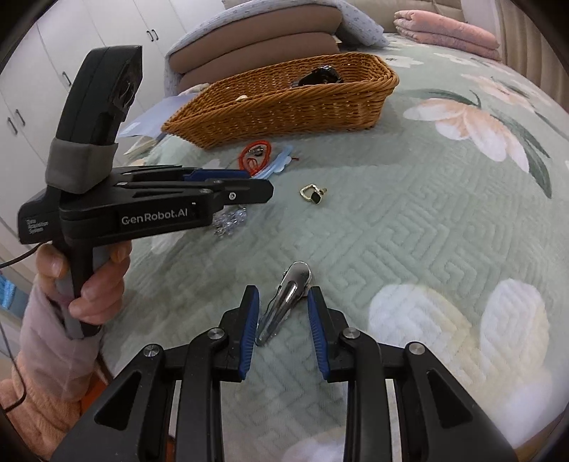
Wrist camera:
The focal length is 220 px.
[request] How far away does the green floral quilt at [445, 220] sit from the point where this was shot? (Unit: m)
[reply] 0.12 meters from the camera.
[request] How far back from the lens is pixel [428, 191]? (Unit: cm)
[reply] Depth: 14 centimeters.
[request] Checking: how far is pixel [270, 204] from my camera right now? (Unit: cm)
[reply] Pixel [270, 204] sits about 17 centimeters away.
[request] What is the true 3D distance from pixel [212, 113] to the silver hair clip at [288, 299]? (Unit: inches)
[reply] The distance is about 7 inches.
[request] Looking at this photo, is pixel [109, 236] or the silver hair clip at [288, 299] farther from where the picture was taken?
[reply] The farther one is the silver hair clip at [288, 299].
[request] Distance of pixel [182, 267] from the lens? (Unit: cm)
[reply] Around 16 centimeters.
